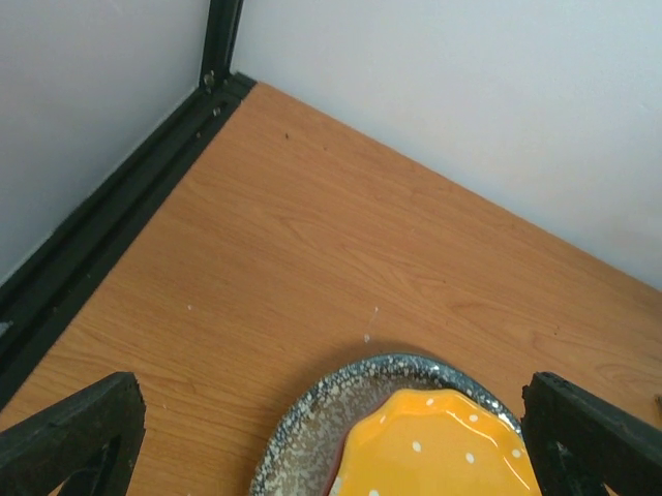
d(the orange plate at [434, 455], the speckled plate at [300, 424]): 10.5 centimetres.
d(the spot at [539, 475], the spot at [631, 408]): 49.5 centimetres.
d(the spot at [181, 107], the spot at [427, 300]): 37.8 centimetres.
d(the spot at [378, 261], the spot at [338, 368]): 13.0 centimetres.
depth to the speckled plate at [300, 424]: 29.7 centimetres.
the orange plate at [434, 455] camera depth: 30.5 centimetres.
